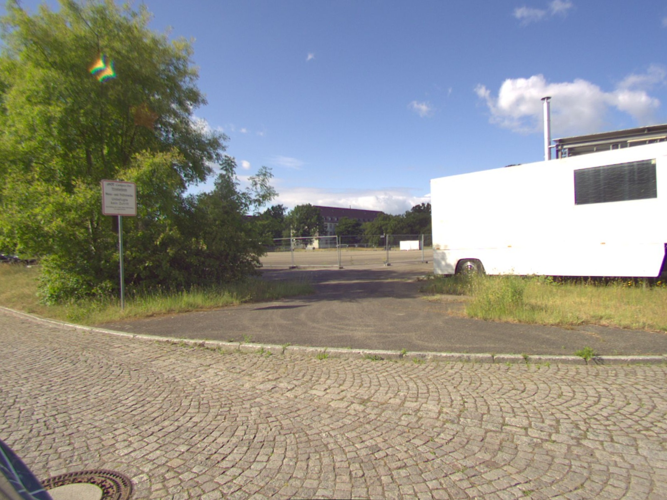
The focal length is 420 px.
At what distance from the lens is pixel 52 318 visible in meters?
9.48

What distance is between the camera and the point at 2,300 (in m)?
13.0

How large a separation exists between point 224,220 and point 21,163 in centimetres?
575

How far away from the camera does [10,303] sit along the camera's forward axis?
484 inches

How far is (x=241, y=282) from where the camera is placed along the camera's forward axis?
13.0 m

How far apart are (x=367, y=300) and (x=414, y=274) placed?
32.9 feet

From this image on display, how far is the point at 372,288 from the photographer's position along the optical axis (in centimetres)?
1449

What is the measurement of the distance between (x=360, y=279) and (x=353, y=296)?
6118mm

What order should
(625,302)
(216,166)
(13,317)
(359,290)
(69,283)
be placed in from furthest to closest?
(359,290) → (216,166) → (13,317) → (69,283) → (625,302)

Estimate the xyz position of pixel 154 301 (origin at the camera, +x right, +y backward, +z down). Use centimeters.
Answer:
(-445, -1034, 123)

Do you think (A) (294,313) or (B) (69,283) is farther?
(B) (69,283)

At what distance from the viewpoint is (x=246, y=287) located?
39.8 ft

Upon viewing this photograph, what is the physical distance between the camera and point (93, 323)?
8528mm

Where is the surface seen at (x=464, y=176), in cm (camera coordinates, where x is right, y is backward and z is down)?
(434, -1381, -239)

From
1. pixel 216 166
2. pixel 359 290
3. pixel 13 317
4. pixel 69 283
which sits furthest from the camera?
pixel 359 290

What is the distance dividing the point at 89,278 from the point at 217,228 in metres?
4.31

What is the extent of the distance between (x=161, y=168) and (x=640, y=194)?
1205 centimetres

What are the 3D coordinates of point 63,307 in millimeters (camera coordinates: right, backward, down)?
(-6956, -10711, 1431)

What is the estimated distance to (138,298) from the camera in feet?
33.8

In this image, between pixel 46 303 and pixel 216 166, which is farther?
pixel 216 166

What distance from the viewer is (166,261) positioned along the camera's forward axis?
10.9m

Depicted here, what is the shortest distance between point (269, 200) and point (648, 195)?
35.7ft

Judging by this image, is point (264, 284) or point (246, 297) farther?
point (264, 284)
